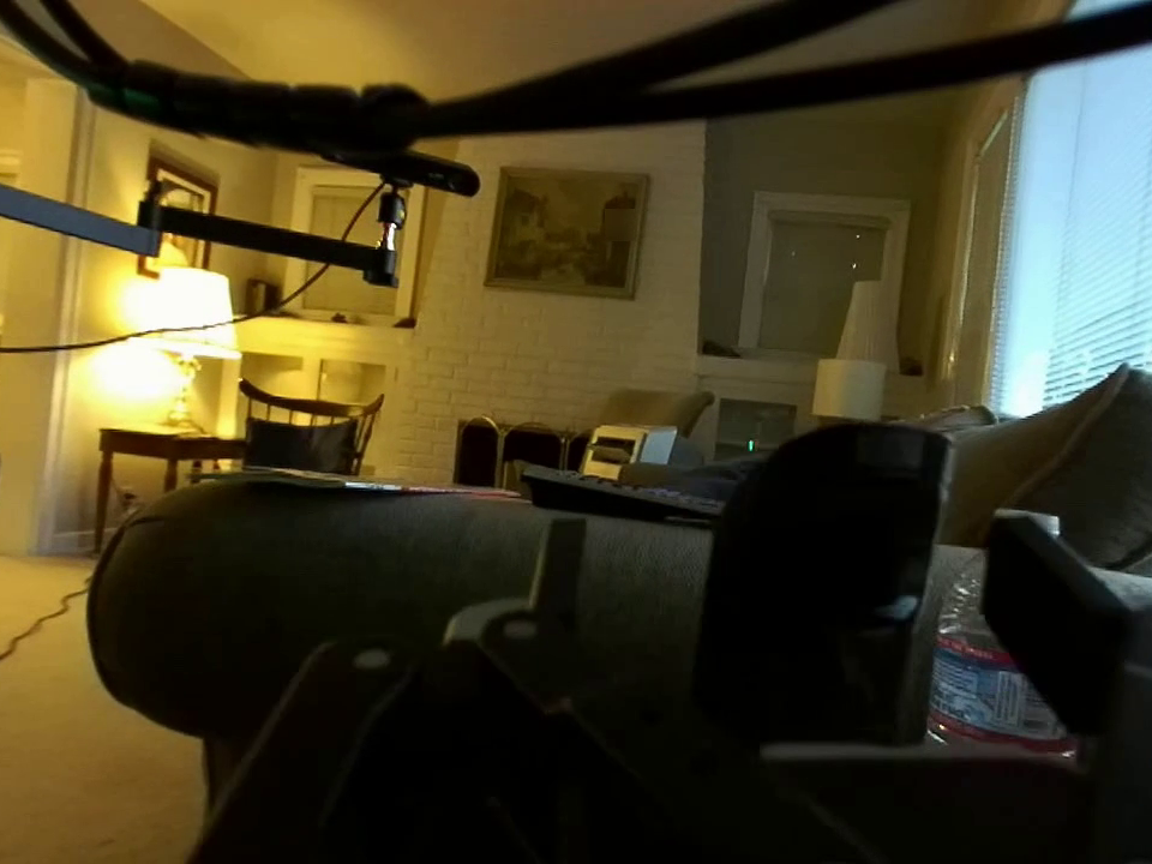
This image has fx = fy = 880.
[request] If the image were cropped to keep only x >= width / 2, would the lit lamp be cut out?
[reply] Yes.
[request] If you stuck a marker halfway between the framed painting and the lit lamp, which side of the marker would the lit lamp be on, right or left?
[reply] Left.
